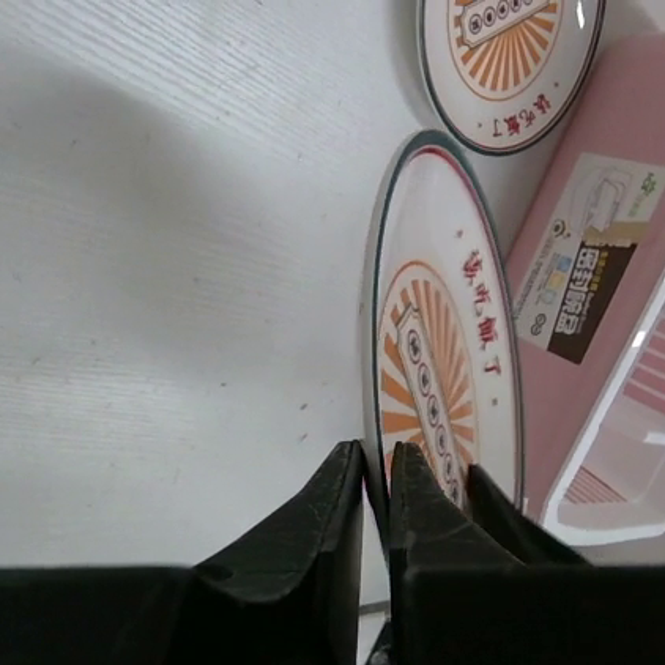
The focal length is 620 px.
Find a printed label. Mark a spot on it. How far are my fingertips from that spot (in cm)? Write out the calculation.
Where the fingertips would meet: pixel (377, 454), depth ≈ 14.9 cm
Printed label: pixel (609, 204), depth ≈ 45.0 cm
Ahead = object depth - fingertip depth = 45.0 - 14.9 = 30.1 cm
Right of the fingertips ≈ 15.8 cm
Down from the fingertips ≈ -15.0 cm
Straight-line distance = sqrt(ahead^2 + right^2 + down^2) = sqrt(30.1^2 + 15.8^2 + (-15.0)^2) = 37.2 cm
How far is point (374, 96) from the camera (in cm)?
37.4
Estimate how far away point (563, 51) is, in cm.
44.9
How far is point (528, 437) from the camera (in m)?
0.462
